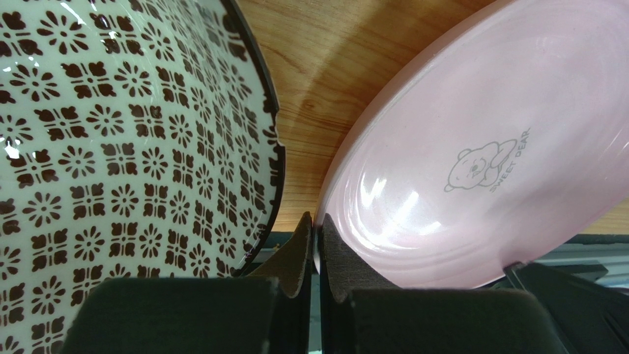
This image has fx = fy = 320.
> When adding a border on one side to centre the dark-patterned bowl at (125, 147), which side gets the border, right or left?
left
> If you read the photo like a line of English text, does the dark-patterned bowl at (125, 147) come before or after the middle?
before
